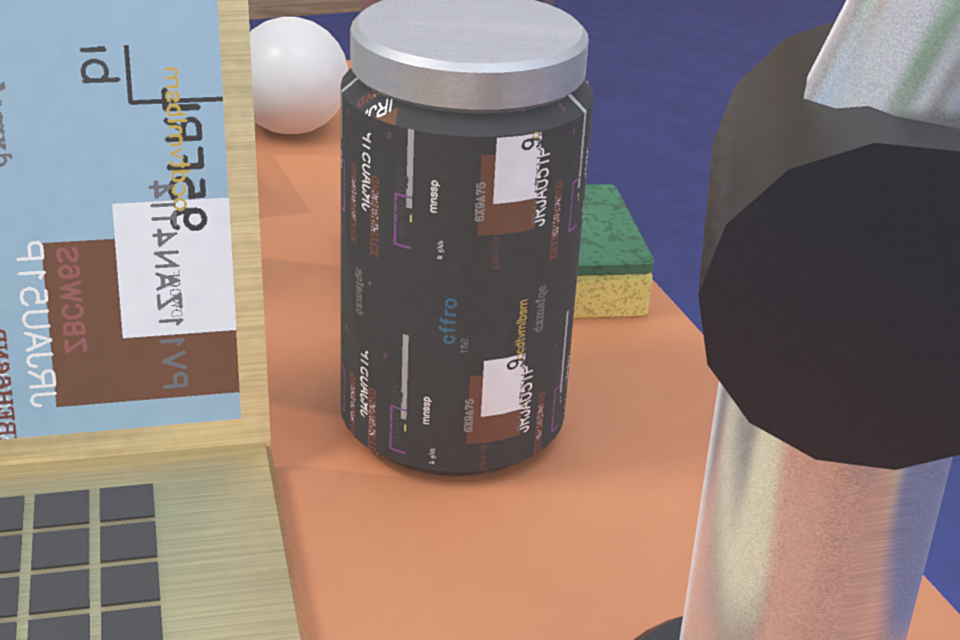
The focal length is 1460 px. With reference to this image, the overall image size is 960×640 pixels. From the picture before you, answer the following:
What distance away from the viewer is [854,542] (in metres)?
0.29

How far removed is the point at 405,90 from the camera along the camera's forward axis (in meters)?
0.42

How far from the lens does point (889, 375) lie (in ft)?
0.84

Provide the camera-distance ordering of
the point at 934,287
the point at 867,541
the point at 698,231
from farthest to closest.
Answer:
the point at 698,231
the point at 867,541
the point at 934,287

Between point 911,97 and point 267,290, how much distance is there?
375 mm

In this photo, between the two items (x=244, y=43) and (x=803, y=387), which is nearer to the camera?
(x=803, y=387)

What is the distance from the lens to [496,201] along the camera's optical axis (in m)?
0.42

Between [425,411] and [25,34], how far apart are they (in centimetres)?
16.5

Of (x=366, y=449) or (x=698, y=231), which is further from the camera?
(x=698, y=231)

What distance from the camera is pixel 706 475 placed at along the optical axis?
1.027 ft

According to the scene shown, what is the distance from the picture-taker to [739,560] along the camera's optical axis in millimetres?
301

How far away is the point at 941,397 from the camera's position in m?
0.26

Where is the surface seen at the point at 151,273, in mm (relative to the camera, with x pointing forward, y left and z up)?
(447, 101, 14)

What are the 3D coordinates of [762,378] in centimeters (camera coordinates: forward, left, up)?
(26.1, -5.1, -1.0)

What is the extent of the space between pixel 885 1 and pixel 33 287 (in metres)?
0.28

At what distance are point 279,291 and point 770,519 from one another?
1.073 feet

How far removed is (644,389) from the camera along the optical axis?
53.3 centimetres
